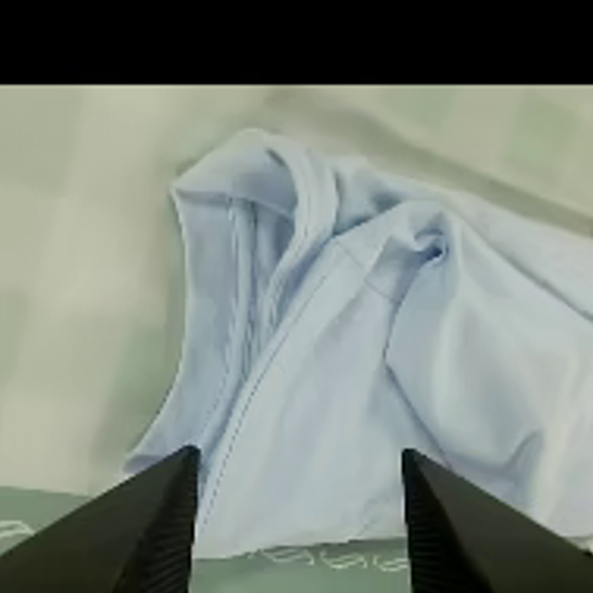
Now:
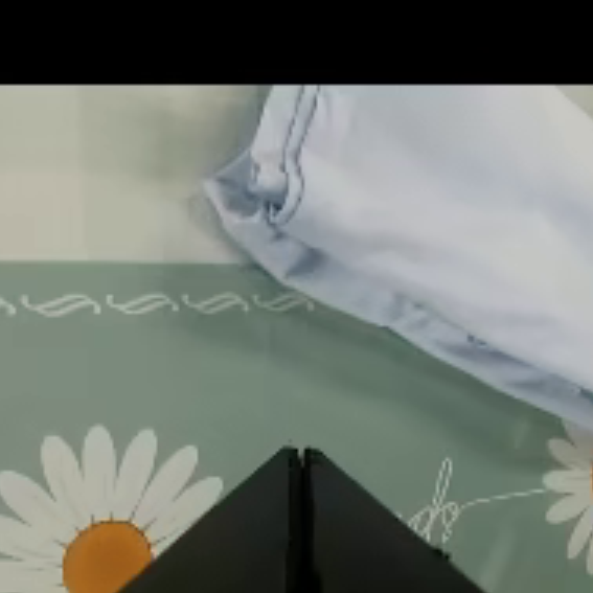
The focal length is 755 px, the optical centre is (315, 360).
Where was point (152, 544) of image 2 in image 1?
out of view
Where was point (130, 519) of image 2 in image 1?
out of view
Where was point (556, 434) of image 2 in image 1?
out of view
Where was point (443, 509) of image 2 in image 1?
out of view
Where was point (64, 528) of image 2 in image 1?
out of view
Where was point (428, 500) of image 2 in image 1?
out of view
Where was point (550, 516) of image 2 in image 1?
out of view
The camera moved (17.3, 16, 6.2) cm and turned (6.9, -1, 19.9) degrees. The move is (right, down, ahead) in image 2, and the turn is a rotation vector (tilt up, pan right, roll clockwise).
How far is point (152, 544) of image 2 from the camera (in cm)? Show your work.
In image 1: out of view, so can't triangulate
Depth by eye ≈ 33.0 cm
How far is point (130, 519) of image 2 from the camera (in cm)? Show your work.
In image 1: out of view, so can't triangulate
Depth by eye ≈ 32.6 cm
